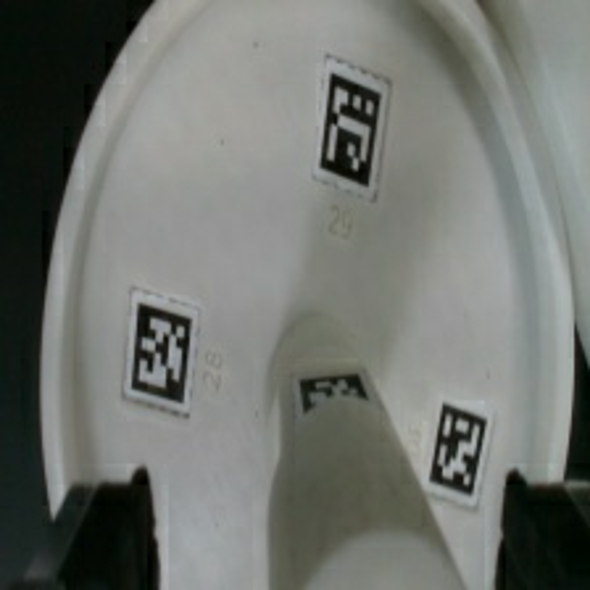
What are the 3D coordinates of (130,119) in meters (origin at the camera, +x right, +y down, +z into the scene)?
(-0.061, -0.035, 0.151)

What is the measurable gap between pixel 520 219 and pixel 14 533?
0.704 feet

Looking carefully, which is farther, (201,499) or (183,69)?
(201,499)

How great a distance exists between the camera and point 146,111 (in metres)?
0.151

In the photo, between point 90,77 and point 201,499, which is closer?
point 90,77

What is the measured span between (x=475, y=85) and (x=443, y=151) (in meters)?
0.017

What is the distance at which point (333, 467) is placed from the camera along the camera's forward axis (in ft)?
0.303

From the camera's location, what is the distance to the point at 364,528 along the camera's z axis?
3.05 inches

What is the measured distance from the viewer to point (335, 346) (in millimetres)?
162

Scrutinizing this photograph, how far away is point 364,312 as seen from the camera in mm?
168

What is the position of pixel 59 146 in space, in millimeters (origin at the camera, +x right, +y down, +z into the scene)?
(-88, -30, 153)

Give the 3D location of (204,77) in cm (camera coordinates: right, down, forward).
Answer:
(-3.5, -4.4, 15.2)

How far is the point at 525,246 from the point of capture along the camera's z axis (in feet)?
0.546

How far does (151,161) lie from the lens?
0.505 feet

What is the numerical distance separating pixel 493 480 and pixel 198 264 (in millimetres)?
136

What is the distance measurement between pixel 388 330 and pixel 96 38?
12.7 centimetres

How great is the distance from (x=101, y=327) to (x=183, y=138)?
0.052 metres

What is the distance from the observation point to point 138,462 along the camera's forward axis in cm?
16.7

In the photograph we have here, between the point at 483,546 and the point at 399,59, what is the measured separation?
0.408ft

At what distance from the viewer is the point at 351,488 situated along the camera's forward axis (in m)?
0.085
